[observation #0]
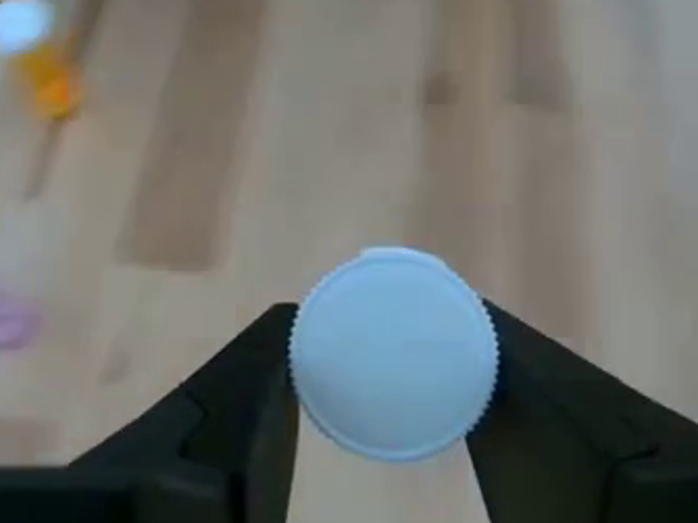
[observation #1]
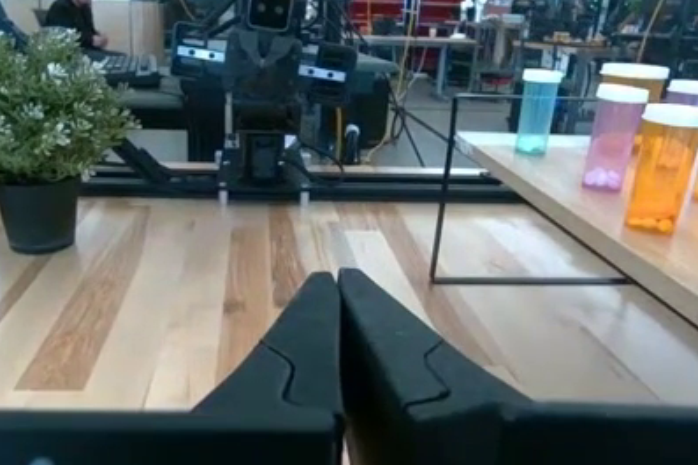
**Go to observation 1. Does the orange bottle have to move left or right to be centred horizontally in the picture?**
Left

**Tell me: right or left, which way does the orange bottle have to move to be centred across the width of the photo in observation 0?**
Right

